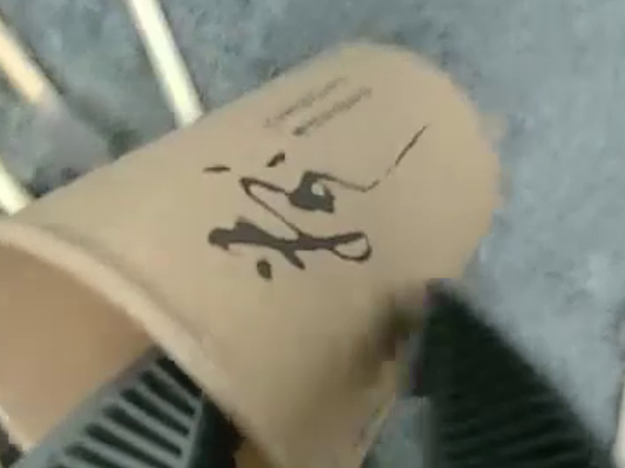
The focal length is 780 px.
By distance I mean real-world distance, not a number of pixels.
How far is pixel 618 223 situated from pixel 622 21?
0.180 feet

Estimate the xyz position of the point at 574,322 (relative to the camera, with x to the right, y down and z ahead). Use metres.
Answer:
(0.069, 0.023, 0.207)

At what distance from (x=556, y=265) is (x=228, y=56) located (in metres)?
0.10

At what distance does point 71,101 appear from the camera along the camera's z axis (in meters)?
0.18

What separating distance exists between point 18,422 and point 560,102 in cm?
15.0

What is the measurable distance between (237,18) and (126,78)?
3.0 centimetres

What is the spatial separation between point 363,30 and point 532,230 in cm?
6.7

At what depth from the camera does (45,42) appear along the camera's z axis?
17.6cm

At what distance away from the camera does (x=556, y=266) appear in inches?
8.03

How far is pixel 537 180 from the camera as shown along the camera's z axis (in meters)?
0.20

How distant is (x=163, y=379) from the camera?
0.354 ft

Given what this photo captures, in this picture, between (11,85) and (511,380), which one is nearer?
(511,380)

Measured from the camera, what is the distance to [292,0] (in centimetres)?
19.0

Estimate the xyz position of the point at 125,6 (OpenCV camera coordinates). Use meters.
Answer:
(-0.043, -0.053, 0.181)

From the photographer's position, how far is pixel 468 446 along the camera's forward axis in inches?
3.70

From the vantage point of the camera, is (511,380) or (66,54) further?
(66,54)

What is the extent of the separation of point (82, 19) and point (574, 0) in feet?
0.41

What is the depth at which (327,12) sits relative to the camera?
0.19m

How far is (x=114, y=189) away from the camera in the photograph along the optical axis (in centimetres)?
11.9

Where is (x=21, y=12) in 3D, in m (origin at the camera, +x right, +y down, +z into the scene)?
(-0.064, -0.049, 0.174)
